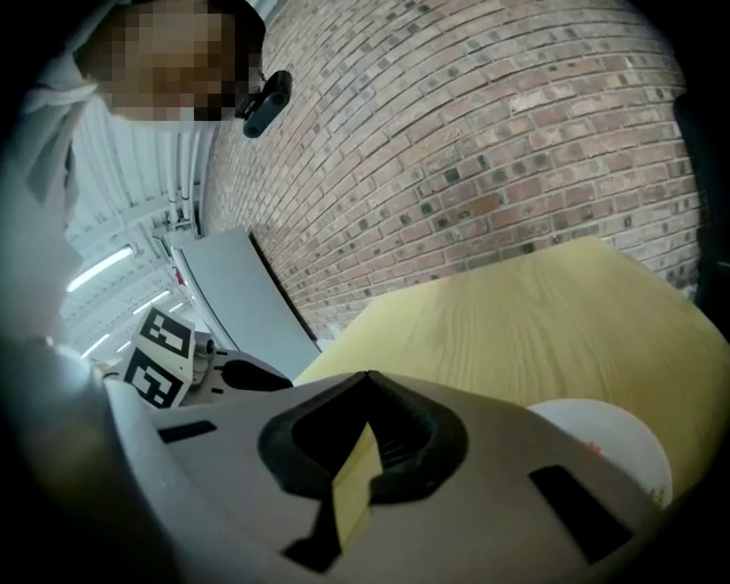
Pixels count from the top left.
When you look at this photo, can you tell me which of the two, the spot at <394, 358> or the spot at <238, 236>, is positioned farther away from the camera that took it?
the spot at <238, 236>
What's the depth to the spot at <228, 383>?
0.158 m
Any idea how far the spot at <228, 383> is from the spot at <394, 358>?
0.229 m
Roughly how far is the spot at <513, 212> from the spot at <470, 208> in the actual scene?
0.136 m
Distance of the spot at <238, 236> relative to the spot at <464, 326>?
1.511 m
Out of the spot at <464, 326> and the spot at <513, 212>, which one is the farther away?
the spot at <513, 212>
